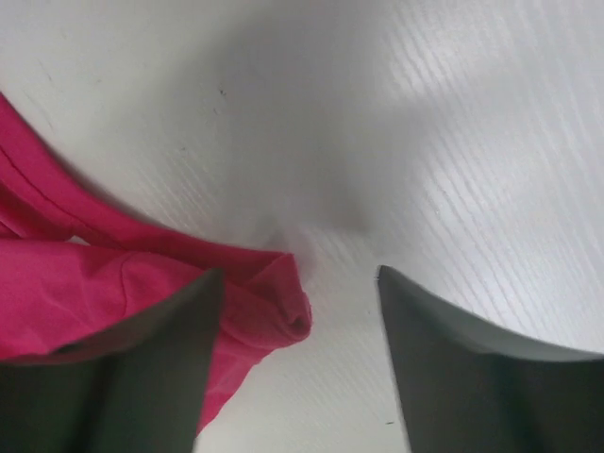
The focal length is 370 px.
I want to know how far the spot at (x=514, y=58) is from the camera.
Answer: Approximately 0.126 metres.
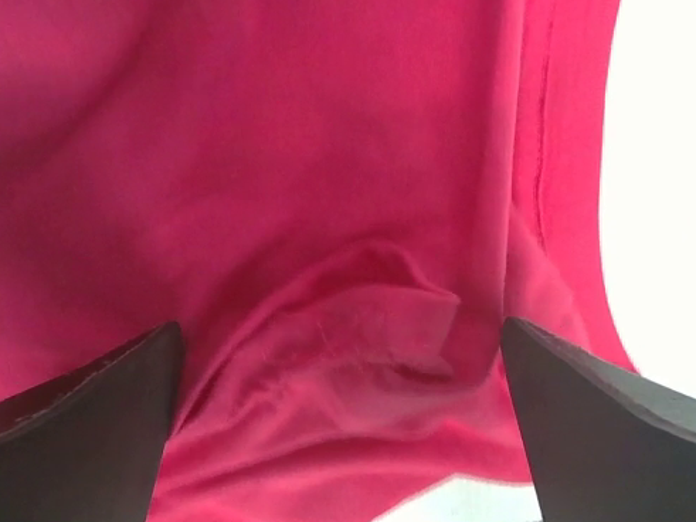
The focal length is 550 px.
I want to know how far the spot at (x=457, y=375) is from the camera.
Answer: Approximately 0.155 metres.
